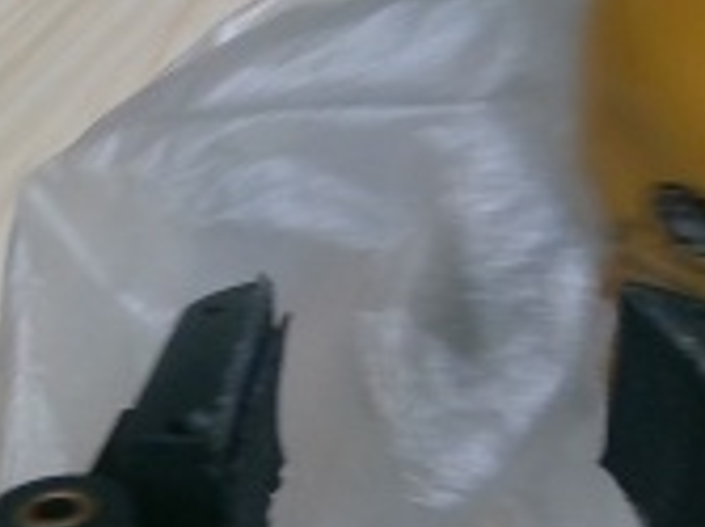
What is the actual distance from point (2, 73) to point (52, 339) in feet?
0.306

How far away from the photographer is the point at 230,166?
0.814ft

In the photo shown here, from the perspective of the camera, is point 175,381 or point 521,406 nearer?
point 175,381

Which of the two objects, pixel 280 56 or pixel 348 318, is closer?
pixel 348 318

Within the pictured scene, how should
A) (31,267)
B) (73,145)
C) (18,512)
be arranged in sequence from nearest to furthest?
(18,512) → (31,267) → (73,145)

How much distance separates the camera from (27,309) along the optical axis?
225 mm

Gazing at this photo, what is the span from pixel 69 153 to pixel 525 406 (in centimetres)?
13.8

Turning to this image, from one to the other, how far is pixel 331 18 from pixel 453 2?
0.114 feet

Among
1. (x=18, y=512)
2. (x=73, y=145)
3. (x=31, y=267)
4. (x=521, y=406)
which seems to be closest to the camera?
(x=18, y=512)

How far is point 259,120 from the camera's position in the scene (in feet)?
0.819

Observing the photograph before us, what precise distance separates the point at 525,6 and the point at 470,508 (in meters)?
0.139

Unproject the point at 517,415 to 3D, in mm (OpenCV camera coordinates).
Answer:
(38, 35, 209)

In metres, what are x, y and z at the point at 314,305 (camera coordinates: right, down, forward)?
(-0.009, 0.011, 0.226)

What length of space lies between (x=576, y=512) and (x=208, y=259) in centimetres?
10.8

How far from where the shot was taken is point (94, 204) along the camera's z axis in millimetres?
241

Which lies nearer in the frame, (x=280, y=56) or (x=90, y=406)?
(x=90, y=406)

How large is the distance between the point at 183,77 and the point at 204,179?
34mm

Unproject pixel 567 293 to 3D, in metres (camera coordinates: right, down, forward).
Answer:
(0.052, 0.007, 0.221)

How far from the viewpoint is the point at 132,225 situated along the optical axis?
23.9 cm

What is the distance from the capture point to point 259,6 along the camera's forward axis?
27.3 centimetres

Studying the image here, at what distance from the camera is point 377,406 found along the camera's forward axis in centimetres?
21.3

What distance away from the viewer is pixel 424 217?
0.239 meters

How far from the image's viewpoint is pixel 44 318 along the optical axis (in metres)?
0.224
